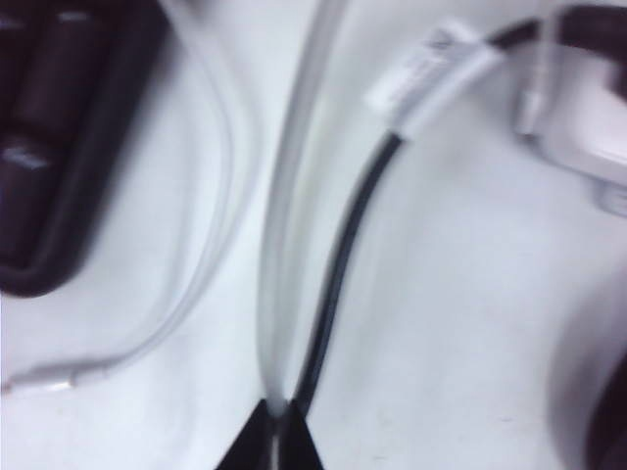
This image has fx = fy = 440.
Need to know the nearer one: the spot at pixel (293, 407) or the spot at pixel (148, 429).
spot at pixel (293, 407)
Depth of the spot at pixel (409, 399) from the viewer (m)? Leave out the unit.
0.168
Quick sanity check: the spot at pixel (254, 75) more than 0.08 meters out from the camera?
yes
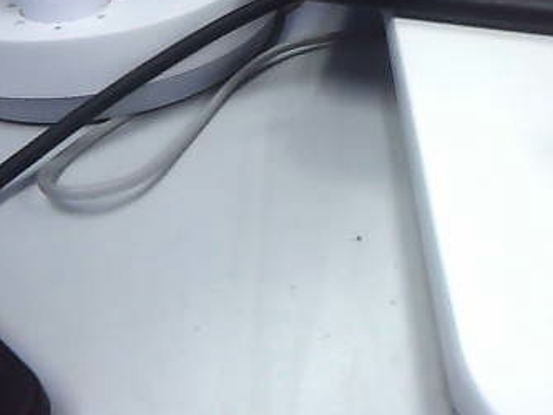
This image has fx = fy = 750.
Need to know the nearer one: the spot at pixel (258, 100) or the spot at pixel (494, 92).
spot at pixel (494, 92)
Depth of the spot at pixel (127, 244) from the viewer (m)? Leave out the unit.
0.290
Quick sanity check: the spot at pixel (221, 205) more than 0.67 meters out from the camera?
no
